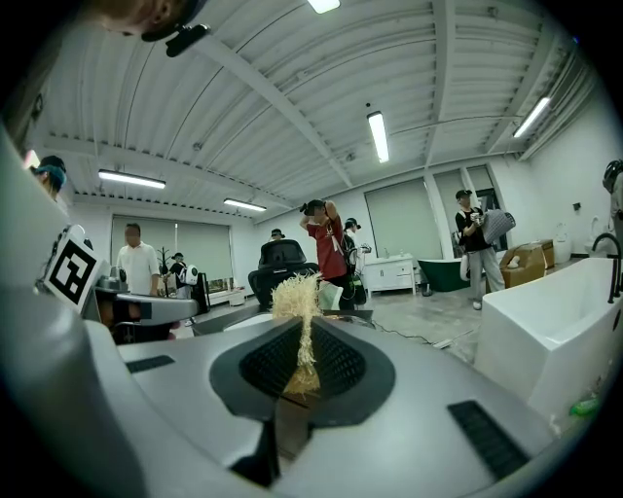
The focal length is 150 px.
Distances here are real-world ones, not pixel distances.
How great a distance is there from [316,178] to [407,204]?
7.463 feet

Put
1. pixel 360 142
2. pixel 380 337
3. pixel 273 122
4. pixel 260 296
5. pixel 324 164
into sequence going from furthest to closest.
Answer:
pixel 324 164, pixel 360 142, pixel 273 122, pixel 260 296, pixel 380 337

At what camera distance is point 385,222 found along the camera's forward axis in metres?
3.35

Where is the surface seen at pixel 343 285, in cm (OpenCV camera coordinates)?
(30.8, 37.7, 133.4)

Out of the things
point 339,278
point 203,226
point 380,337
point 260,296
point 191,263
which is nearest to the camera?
point 380,337

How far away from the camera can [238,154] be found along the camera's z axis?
206.6 centimetres

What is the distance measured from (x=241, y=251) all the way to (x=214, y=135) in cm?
369.5

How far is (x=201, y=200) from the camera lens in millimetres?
3265

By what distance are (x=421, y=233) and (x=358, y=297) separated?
2.75 metres

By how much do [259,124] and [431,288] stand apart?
4.12 meters

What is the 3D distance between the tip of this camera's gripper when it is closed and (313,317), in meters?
0.01

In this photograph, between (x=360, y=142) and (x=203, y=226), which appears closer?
(x=360, y=142)

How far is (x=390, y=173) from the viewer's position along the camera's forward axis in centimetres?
302.8

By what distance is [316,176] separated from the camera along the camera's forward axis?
3.21 meters

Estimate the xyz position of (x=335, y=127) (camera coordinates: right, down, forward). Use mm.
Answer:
(377, -1778, 1853)

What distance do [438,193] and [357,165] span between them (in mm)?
2021

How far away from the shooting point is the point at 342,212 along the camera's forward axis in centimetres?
384.2

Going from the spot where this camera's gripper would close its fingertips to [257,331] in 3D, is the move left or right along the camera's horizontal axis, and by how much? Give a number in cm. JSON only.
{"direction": "left", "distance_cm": 2.3}

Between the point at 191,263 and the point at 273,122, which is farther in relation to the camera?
the point at 191,263

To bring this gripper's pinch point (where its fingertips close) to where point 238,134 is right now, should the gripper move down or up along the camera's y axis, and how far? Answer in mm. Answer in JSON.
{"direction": "up", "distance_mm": 1631}

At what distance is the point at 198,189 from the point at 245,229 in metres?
2.30

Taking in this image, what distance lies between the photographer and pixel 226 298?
12.786 feet

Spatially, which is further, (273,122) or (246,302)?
(246,302)

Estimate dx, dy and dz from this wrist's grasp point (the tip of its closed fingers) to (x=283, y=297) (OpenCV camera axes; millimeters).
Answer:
(-17, -7, 19)

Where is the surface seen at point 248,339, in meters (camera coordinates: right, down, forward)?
(-0.031, 0.048, 0.064)

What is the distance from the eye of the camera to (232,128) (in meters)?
1.54

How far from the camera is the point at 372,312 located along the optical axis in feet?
1.91
